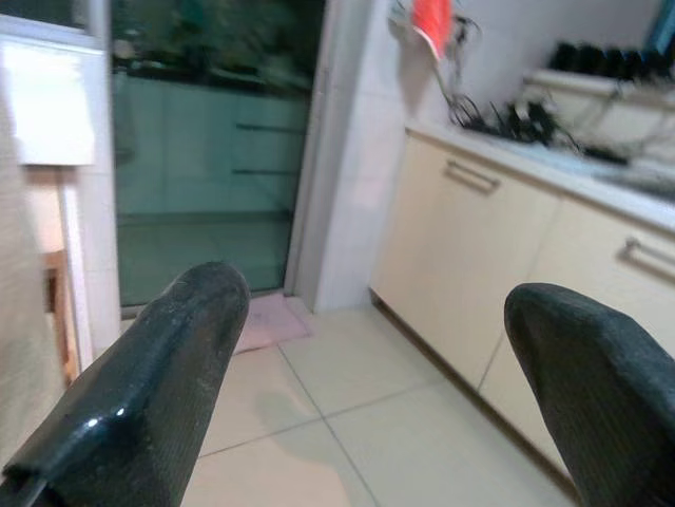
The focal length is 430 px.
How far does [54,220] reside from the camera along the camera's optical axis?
638mm

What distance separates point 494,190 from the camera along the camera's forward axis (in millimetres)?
1112

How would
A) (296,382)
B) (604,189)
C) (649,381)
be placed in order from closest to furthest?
(649,381) → (604,189) → (296,382)

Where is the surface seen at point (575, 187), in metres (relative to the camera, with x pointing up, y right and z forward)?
(0.151, 0.523, 0.939)

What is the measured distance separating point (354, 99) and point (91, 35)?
0.655 metres

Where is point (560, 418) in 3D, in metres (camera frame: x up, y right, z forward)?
(-0.030, 0.041, 0.079)

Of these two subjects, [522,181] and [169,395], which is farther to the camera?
[522,181]

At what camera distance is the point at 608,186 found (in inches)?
36.04

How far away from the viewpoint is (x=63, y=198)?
63.2 centimetres

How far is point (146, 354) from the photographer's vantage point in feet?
0.205

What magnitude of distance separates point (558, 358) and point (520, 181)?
42.01 inches

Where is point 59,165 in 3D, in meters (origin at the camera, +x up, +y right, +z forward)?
(0.130, -0.401, 0.610)

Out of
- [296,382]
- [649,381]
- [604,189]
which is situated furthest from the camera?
[296,382]

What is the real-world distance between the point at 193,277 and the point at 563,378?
0.240ft

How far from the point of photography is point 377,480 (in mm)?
1009

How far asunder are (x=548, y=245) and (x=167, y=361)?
3.541ft

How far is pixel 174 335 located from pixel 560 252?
1067 mm

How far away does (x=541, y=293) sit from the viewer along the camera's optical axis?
0.090 m

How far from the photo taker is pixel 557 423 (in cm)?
8.1

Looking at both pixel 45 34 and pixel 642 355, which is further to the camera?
pixel 45 34

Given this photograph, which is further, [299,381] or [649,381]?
[299,381]

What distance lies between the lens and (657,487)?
0.200ft
